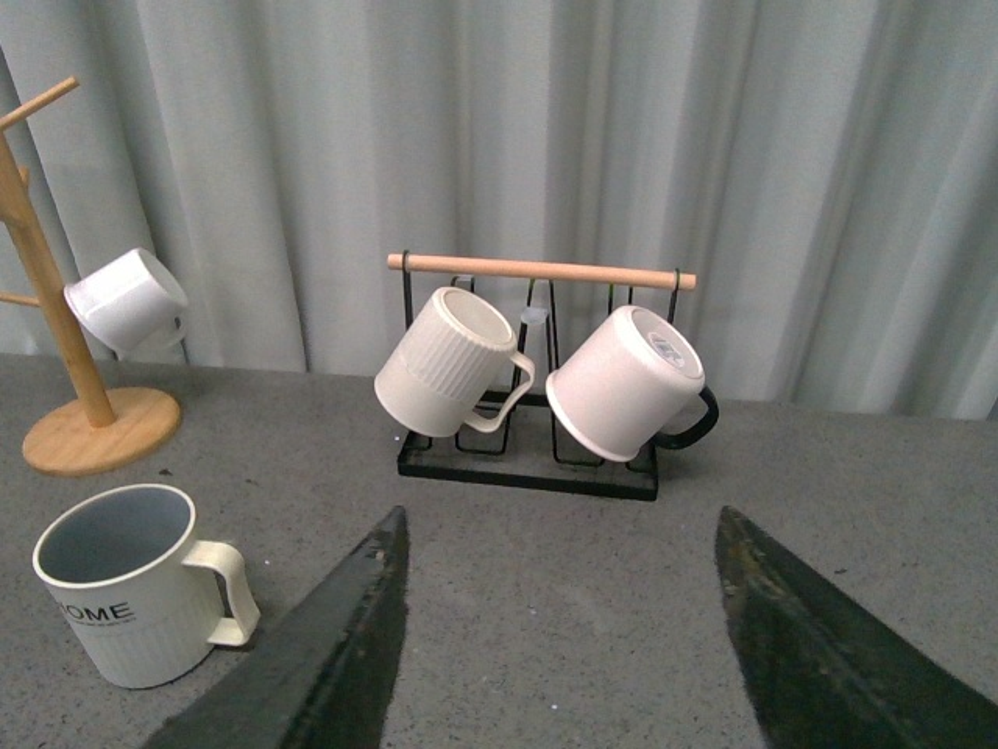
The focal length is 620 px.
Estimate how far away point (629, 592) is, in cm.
44.2
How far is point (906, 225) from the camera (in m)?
0.574
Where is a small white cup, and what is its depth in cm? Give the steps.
Location: (130, 300)
Edges: (91, 332), (177, 282)
Span in the image = sqrt((177 - 91)**2 + (332 - 282)**2) = 99 px
Real span ~ 8.3 cm
Distance = focal length * real span / span in the image = 620 * 8.3 / 99 = 52.0 cm
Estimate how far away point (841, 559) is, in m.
0.470
